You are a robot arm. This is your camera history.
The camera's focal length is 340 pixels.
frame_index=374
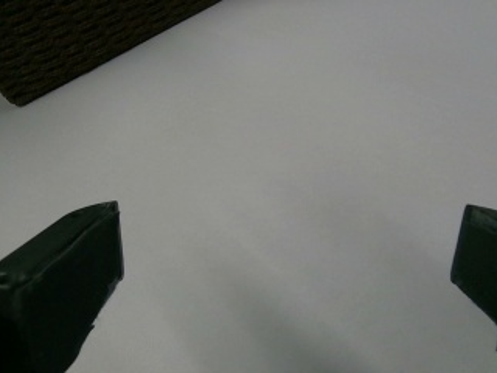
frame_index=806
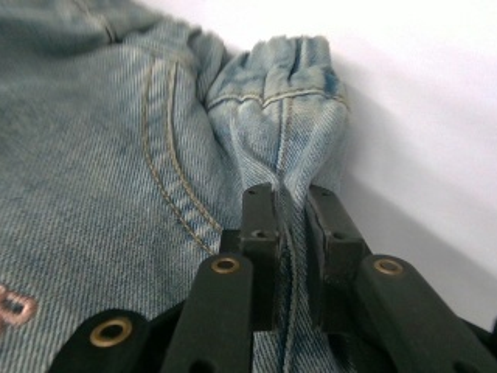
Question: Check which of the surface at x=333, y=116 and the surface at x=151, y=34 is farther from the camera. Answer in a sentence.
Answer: The surface at x=151, y=34 is more distant.

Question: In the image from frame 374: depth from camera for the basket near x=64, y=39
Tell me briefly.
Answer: 35.3 centimeters from the camera.

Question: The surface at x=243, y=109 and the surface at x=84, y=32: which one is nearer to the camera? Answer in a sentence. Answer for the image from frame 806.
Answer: That would be the surface at x=243, y=109.

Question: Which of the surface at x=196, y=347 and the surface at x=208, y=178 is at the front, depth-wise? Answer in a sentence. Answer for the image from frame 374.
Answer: It's the surface at x=196, y=347.

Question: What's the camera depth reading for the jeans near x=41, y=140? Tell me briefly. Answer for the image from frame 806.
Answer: Around 14.9 centimeters.

